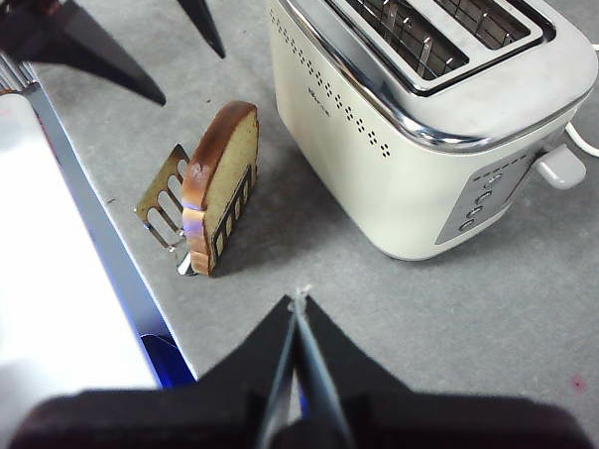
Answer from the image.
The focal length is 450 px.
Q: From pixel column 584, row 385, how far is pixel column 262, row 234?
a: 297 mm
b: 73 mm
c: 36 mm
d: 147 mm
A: a: 297 mm
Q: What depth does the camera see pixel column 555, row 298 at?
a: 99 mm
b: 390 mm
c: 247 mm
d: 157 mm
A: b: 390 mm
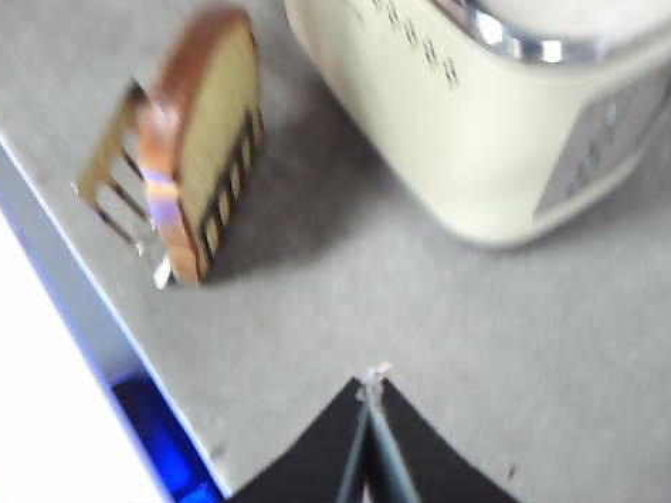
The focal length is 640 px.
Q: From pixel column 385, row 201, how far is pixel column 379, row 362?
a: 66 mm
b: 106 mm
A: b: 106 mm
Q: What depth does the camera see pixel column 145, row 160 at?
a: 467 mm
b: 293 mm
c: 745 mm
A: b: 293 mm
